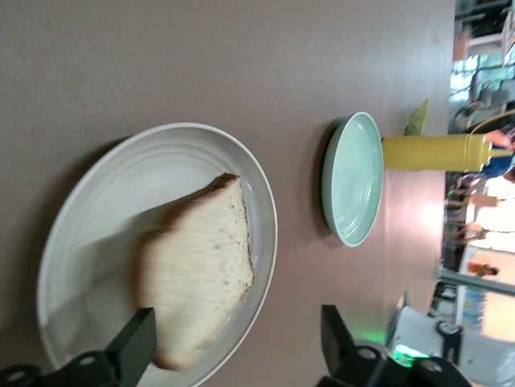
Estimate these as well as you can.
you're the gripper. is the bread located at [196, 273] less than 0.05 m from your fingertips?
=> yes
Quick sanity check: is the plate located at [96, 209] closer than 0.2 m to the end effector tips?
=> yes
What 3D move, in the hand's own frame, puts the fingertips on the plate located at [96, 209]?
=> 0.090 m to the left / 0.052 m up / 0.031 m forward
